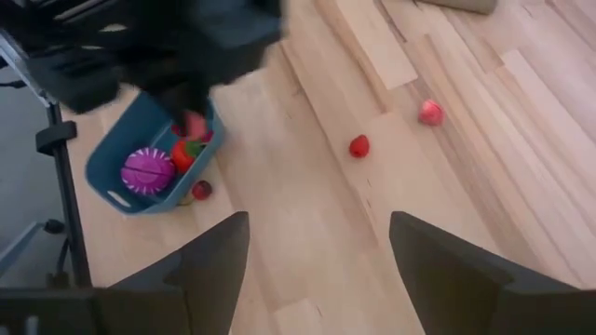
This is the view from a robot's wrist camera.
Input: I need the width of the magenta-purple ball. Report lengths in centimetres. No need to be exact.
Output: 6 cm.
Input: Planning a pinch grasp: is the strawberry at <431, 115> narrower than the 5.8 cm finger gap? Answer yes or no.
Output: Yes.
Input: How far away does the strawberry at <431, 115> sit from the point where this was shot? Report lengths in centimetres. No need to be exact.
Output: 34 cm.
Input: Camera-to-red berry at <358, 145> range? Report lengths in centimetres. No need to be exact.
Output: 35 cm.
